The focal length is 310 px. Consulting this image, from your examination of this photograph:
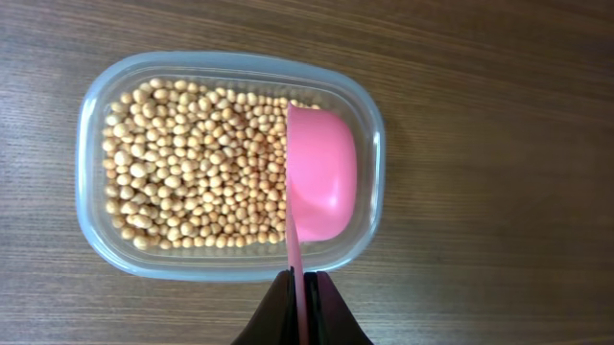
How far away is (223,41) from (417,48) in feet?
0.529

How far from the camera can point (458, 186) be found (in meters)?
0.278

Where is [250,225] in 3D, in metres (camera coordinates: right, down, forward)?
(-0.033, 0.033, 0.192)

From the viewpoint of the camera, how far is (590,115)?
0.308m

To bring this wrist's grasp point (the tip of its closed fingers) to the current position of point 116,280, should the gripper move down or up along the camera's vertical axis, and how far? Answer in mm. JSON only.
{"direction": "down", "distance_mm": 42}

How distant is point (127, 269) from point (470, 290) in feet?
0.925

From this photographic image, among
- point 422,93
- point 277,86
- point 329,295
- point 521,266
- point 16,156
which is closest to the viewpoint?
point 329,295

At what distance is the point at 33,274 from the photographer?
208 millimetres

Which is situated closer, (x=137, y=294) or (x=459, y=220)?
(x=137, y=294)

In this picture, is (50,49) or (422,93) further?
(422,93)

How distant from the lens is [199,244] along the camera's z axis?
0.175 meters

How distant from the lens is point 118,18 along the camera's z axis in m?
0.213

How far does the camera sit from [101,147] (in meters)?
0.152

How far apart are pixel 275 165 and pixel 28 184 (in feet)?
0.546

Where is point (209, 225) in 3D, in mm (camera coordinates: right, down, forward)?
(-55, 32, 182)

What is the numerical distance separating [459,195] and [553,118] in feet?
0.418

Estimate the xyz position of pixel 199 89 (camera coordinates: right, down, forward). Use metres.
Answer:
(-0.059, -0.046, 0.174)

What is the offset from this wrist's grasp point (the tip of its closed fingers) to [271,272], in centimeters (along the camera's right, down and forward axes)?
(-1.7, 2.1, 7.8)

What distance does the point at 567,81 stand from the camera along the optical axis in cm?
30.1

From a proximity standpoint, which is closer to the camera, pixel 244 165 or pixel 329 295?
pixel 329 295

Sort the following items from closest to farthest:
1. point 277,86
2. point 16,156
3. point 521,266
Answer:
point 277,86, point 16,156, point 521,266

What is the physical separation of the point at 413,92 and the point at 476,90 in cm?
6.4

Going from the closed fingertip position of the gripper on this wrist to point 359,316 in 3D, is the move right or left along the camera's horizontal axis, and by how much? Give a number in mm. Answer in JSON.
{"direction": "right", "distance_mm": 47}

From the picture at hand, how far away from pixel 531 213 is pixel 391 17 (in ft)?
0.743

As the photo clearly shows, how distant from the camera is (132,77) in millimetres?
153

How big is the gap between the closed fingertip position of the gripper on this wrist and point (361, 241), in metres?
0.093

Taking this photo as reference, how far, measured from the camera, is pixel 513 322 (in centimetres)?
29.7
